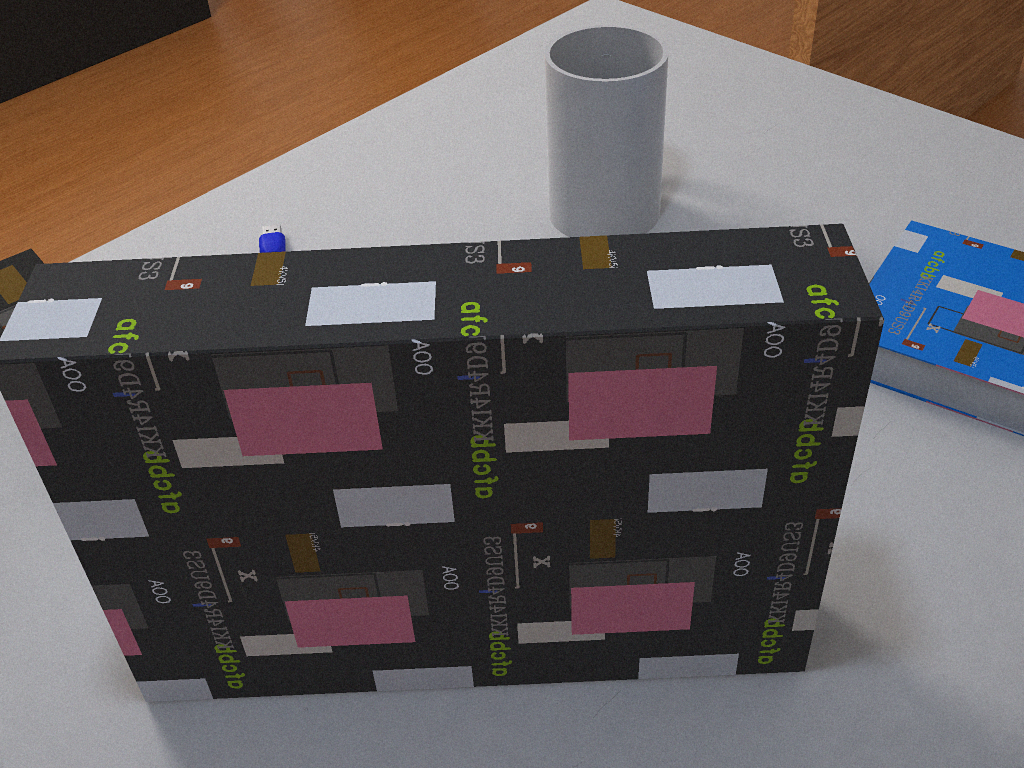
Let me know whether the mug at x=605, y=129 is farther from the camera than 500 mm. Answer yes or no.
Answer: yes
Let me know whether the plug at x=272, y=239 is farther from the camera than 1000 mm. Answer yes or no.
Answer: no
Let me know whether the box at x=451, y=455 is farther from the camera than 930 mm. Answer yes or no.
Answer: no
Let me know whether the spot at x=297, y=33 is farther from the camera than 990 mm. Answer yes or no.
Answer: yes
